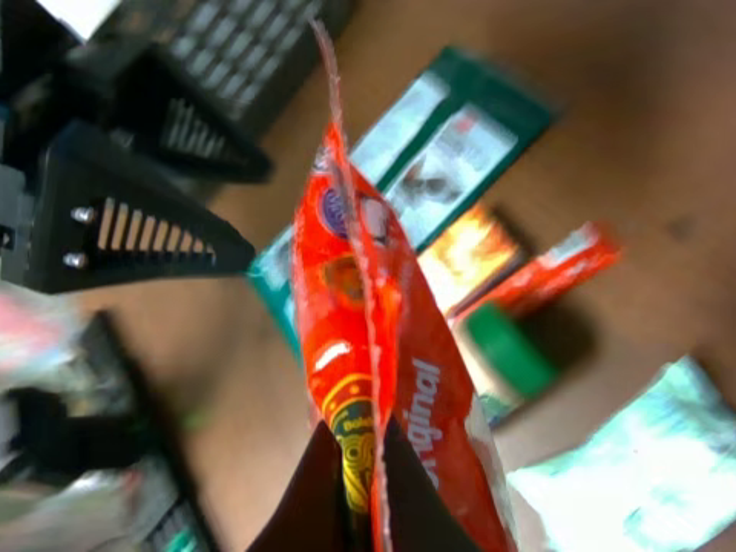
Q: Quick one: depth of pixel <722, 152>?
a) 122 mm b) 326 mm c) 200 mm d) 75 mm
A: b
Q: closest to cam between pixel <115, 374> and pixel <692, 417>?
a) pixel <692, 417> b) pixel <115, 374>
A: a
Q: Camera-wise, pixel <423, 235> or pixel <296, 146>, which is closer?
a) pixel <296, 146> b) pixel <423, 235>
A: b
